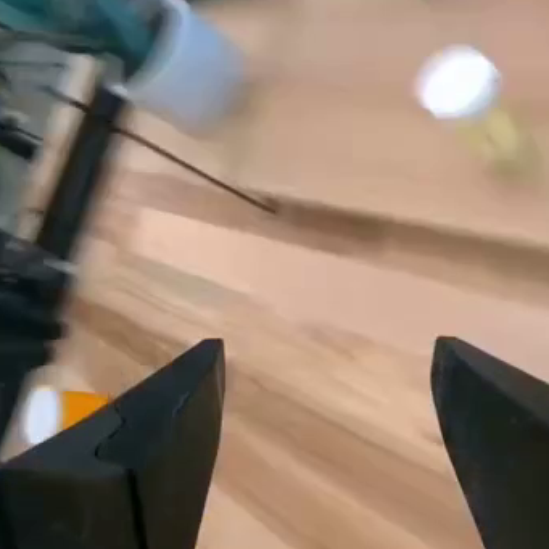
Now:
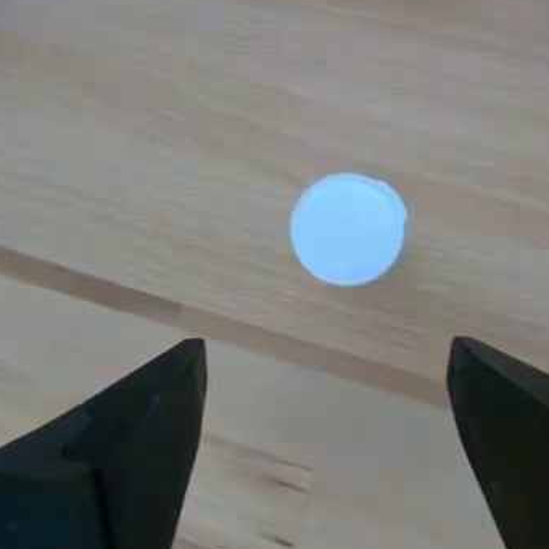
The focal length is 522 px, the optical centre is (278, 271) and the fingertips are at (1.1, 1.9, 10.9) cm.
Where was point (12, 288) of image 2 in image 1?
[271, 246]
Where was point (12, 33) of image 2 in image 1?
[297, 73]
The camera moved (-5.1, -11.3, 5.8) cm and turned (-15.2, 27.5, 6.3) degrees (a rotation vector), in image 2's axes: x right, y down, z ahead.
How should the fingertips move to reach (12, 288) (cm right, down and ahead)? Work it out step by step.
In image 1: (271, 246)
Lens distortion: small
Corrected for the turn = (271, 246) rotated by (15.2, -27.5, -6.3) degrees = (-24, 102)
Disparity in y = 102 − 288 = -186 px
Pixels from centre = 102 − 271 = -169 px
Depth = (focal length × move down − pixels from centre × move ahead) / disparity = (522 × (-11.3) − (-169) × 5.8) / (-186) = (-5898.6 − (-980.2)) / (-186) = -4918.4 / (-186) = 26.4 cm
Right of the camera = (x − centre x) × depth / focal length = (12 − 278) × 26.4 / 522 = -13.5 cm
Down from the camera = (y − centre y) × depth / focal length = (288 − 271) × 26.4 / 522 = 0.9 cm
Offset = (right, down, depth) − fingertips = (-13.5, 0.9, 26.4) − (1.1, 1.9, 10.9) = (-14.6, -1.0, 15.5) cm
Between the fingers? no
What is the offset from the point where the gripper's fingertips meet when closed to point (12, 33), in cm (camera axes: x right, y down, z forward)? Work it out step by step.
In image 1: (297, 73)
Lens distortion: small
Corrected for the turn = (297, 73) rotated by (15.2, -27.5, -6.3) degrees = (-32, -136)
Disparity in y = -136 − 33 = -169 px
Pixels from centre = -136 − 271 = -407 px
Depth = (focal length × move down − pixels from centre × move ahead) / disparity = (522 × (-11.3) − (-407) × 5.8) / (-169) = (-5898.6 − (-2360.6)) / (-169) = -3538 / (-169) = 20.9 cm
Right of the camera ≈ -10.8 cm
Down from the camera ≈ -9.7 cm
Offset = (right, down, depth) − fingertips = (-10.8, -9.7, 20.9) − (1.1, 1.9, 10.9) = (-11.9, -11.6, 10.0) cm
Between the fingers? no
